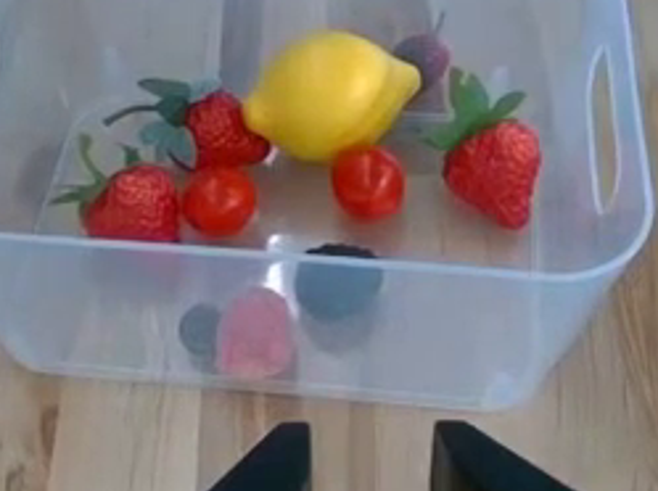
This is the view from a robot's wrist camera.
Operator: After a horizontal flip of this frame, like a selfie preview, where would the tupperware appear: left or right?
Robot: right
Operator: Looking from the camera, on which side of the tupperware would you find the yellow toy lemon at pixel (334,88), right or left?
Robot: right
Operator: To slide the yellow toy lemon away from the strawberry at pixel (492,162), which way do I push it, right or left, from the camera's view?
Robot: left
